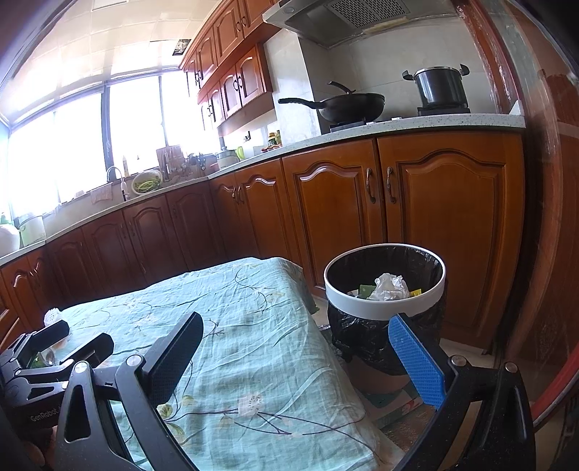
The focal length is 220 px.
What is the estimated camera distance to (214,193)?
62.50 inches

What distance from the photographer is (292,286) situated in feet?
1.30

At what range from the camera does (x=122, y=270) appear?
1.23 metres

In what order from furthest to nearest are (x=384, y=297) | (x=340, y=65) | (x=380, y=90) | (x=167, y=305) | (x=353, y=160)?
(x=340, y=65), (x=380, y=90), (x=353, y=160), (x=167, y=305), (x=384, y=297)

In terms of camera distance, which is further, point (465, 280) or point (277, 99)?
point (277, 99)

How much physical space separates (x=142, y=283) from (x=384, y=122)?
5.628 feet

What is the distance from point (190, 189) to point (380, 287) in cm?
158.5

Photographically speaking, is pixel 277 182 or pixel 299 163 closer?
pixel 299 163

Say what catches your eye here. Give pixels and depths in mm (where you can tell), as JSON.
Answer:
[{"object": "white-rimmed bin", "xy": [384, 308], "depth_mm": 253}, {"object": "foam net", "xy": [53, 315]}]

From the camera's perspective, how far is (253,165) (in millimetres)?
1099

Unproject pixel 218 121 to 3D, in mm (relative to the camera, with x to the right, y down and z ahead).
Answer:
(-704, -1170, 1732)

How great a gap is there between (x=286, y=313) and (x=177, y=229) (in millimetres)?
1471

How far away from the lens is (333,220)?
844 millimetres

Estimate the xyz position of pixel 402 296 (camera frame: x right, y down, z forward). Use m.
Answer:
(0.151, 0.067, 0.282)

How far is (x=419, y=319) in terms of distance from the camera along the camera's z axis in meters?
0.25

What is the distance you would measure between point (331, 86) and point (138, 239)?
1616 millimetres

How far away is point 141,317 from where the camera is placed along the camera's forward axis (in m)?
0.37

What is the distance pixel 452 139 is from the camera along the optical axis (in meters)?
0.42
